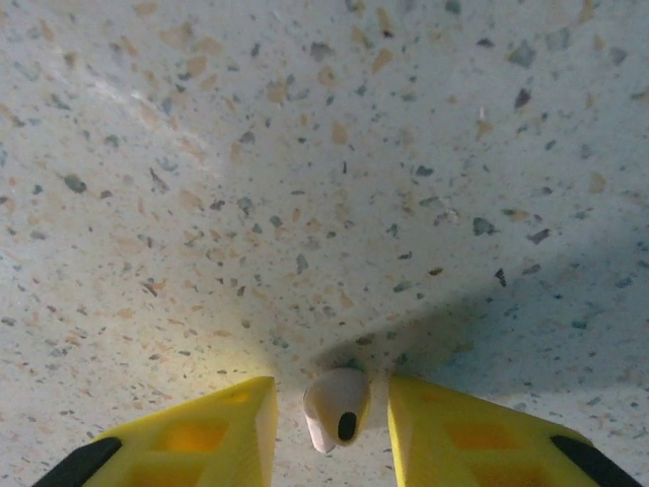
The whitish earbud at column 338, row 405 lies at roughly 8 cm from the camera.
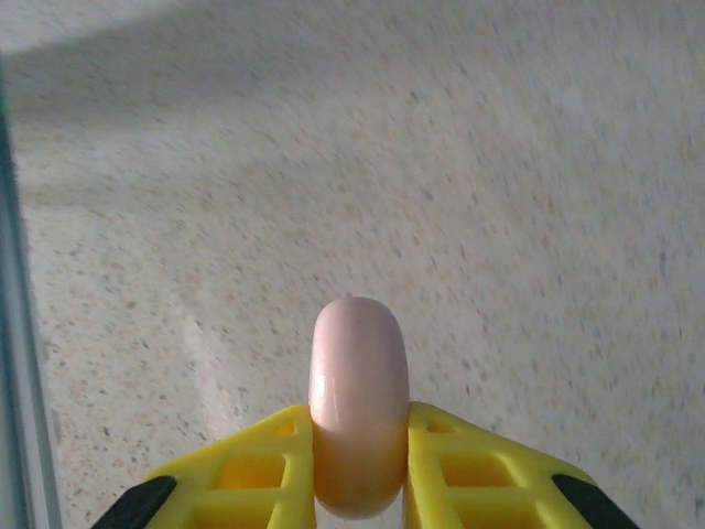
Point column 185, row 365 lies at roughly 25 cm from the camera.
